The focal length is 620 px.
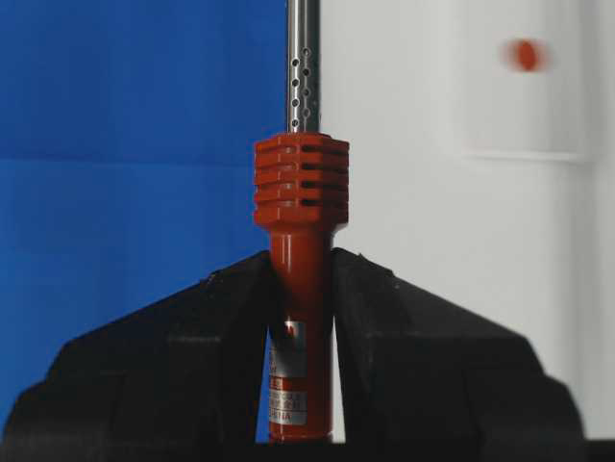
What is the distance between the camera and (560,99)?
323 mm

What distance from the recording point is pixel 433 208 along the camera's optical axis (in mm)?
327

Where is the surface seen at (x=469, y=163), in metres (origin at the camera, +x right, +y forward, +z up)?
(0.087, 0.329, 0.040)

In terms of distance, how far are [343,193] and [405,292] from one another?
2.03 inches

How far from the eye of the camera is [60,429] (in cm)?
6.9

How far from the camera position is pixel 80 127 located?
1.137 ft

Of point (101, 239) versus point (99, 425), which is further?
point (101, 239)

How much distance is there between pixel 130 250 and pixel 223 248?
50 mm

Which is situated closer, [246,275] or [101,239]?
[246,275]

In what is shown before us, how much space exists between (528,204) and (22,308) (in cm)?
27.3

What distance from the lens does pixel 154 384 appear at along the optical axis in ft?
0.248

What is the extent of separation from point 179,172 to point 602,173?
0.223 m

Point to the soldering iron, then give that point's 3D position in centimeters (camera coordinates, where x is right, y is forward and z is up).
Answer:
(300,242), at (-0.1, 15.3, -0.1)

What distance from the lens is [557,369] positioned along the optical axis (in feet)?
1.019

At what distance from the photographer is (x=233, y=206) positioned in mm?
339

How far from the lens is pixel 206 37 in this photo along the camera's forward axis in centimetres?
34.8

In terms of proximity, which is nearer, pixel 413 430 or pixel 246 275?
pixel 413 430

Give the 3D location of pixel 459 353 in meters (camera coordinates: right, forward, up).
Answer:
(0.020, 0.081, -0.015)
